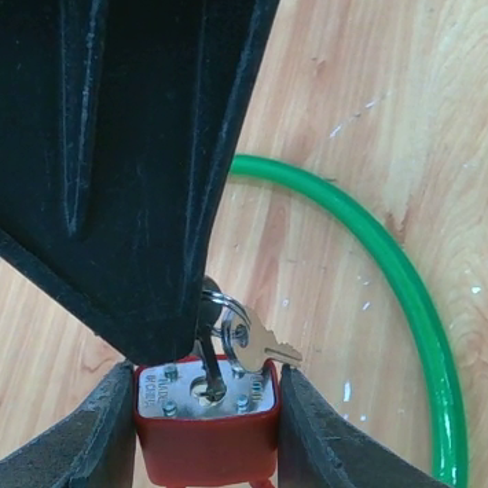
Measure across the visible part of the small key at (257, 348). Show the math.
Real size ≈ 1.1 cm
Edge pixels: (243, 366), (272, 332)
Size in pixels = √((272 - 243)² + (366 - 332)²) = 45 px
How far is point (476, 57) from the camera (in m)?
0.27
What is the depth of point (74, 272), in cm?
10.0
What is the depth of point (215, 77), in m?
0.09
